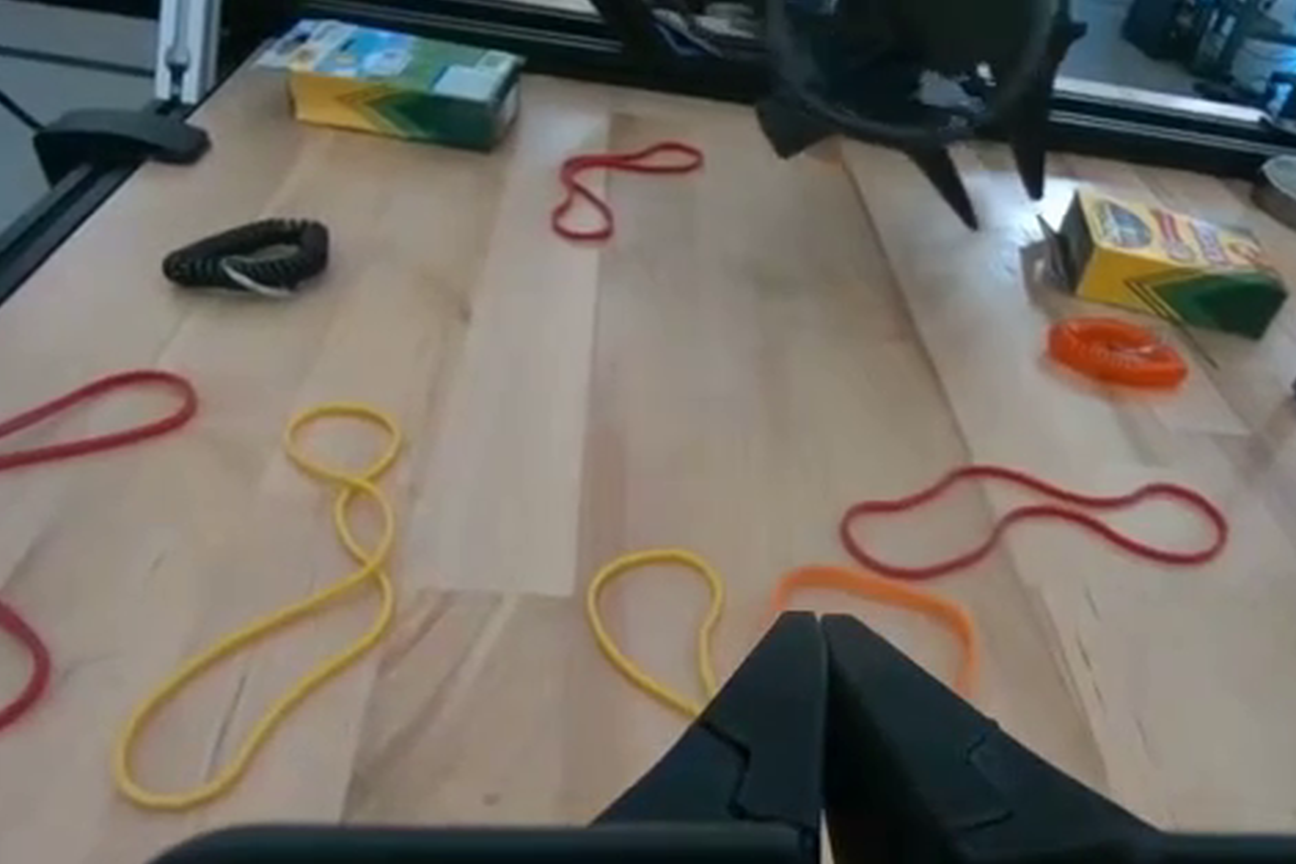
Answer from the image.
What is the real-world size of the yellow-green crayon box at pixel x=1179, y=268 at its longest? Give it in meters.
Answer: It's about 0.109 m long.
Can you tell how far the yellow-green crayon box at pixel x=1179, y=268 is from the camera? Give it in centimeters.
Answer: That's 42.3 cm.
